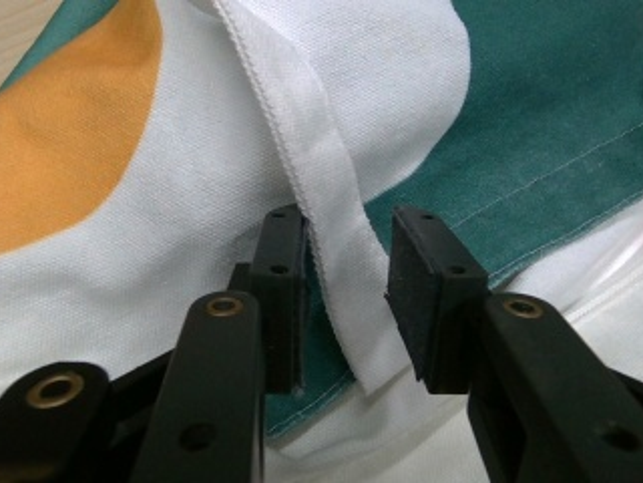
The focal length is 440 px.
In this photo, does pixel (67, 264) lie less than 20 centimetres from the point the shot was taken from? Yep.
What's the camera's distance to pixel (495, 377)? Around 7.0 centimetres.
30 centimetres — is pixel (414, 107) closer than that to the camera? Yep.
